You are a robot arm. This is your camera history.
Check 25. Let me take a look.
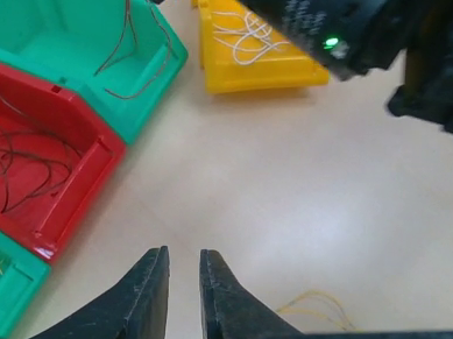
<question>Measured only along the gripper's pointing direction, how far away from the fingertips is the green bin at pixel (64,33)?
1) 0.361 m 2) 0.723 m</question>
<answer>1</answer>
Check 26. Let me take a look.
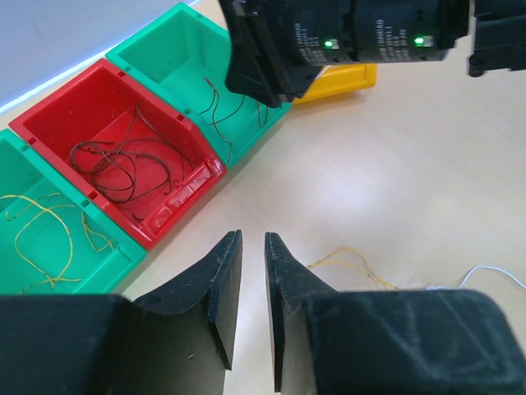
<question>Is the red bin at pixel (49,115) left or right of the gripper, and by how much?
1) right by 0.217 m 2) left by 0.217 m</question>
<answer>2</answer>
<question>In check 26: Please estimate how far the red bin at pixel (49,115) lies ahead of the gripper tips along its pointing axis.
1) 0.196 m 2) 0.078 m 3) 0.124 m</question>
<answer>1</answer>
